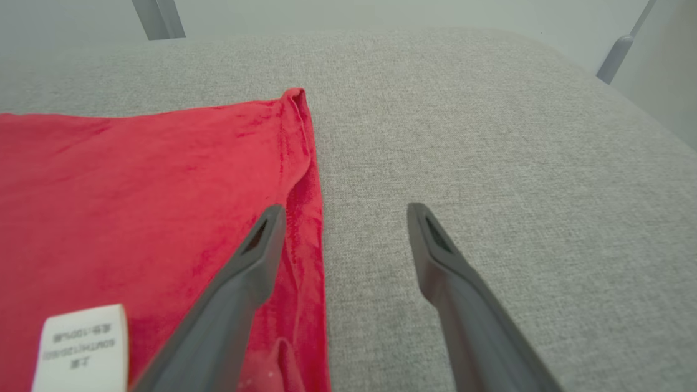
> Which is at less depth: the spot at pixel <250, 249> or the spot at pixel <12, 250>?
the spot at pixel <250, 249>
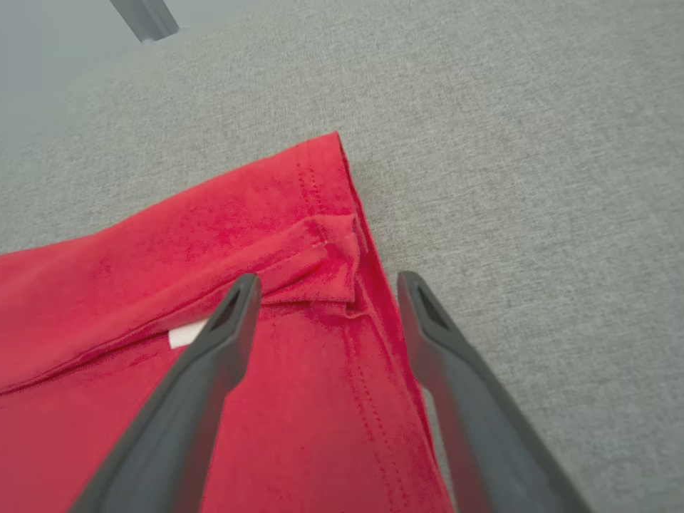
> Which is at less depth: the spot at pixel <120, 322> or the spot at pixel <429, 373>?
the spot at pixel <429, 373>
